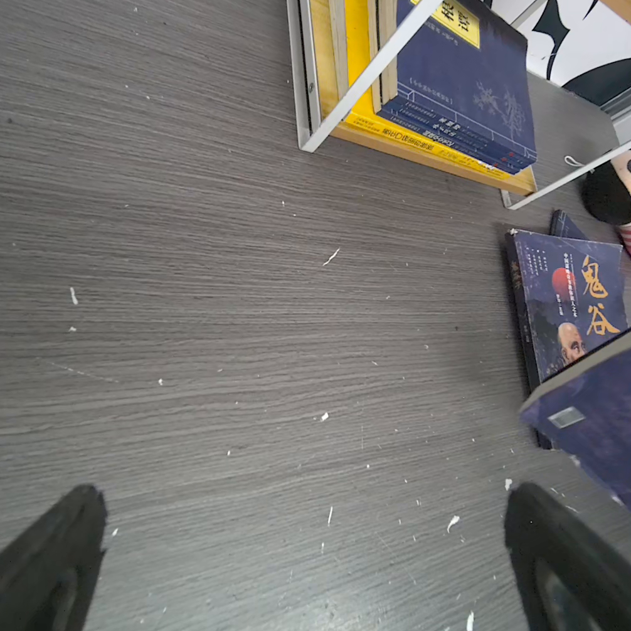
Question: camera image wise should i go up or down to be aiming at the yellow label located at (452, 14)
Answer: up

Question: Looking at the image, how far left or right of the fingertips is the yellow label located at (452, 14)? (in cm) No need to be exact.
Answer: right: 14

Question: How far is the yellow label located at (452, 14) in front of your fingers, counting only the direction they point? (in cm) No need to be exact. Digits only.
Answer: 38

